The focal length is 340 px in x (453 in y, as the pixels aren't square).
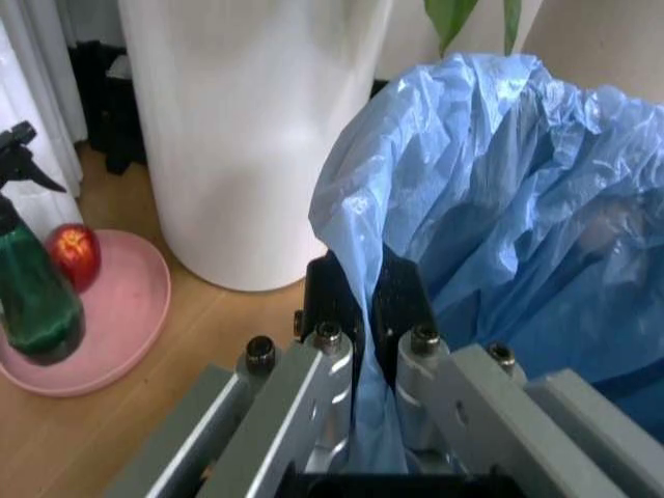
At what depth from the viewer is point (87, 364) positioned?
1.453 ft

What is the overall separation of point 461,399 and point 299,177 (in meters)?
0.40

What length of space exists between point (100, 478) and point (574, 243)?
502mm

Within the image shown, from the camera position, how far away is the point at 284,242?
0.52 meters

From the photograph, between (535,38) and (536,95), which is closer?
(536,95)

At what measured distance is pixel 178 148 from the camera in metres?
0.43

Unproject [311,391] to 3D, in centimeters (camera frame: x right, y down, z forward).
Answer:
(-0.4, 2.5, 7.8)

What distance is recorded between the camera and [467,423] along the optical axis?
0.07 meters

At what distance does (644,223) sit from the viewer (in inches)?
6.98

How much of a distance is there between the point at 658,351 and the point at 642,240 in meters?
0.05

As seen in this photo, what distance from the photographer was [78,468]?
0.39 m

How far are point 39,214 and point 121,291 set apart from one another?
131 millimetres

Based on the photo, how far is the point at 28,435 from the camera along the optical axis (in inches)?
15.70

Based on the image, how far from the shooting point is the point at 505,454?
0.205 feet

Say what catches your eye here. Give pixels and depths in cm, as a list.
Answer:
- pink plate (114, 333): 47.6 cm
- bin (498, 209): 18.5 cm

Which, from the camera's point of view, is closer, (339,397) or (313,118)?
(339,397)

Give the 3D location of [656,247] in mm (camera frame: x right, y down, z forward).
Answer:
(176, 0, 178)

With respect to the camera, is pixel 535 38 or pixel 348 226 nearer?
pixel 348 226
